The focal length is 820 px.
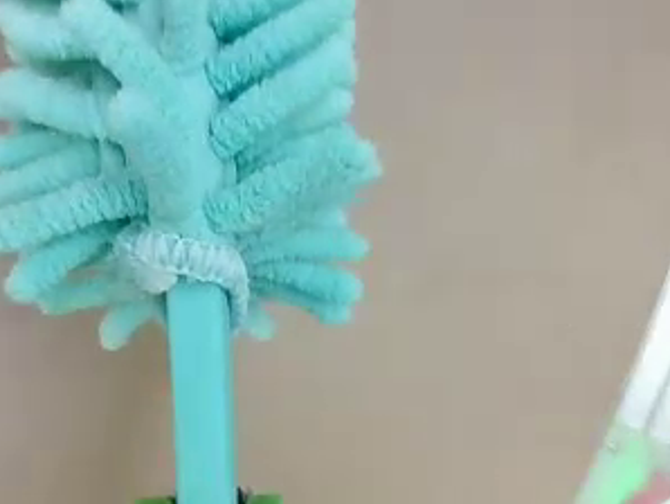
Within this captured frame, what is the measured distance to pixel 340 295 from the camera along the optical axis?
146 millimetres

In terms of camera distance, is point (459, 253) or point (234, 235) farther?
point (459, 253)

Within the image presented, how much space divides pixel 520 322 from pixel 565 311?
0.068ft

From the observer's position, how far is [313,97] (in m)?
0.13

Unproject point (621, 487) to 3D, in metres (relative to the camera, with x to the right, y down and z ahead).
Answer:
(0.183, 0.141, 0.479)

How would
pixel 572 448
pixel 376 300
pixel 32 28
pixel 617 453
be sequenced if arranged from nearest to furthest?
1. pixel 32 28
2. pixel 376 300
3. pixel 572 448
4. pixel 617 453

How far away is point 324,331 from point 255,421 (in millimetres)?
39

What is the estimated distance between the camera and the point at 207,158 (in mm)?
121

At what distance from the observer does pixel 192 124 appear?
0.388 ft

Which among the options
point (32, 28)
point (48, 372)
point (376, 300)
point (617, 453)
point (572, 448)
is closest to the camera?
point (32, 28)

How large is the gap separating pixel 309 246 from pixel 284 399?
14.9 cm

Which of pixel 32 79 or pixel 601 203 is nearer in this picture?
pixel 32 79

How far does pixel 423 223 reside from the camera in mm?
293

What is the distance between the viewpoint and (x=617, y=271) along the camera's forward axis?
318 mm

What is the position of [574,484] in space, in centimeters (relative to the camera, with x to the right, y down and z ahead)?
(10.0, 9.2, 31.5)

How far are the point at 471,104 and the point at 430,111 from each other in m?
0.02

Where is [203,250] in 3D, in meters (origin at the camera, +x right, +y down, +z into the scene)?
(-0.019, 0.000, 0.120)

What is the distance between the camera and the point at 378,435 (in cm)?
29.0

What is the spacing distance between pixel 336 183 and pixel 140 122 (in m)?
0.03

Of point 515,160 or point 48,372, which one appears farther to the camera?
point 515,160

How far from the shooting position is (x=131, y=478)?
26.5cm

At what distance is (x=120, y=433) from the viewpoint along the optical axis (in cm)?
26.4

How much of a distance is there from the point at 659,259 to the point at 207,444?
25.6 cm
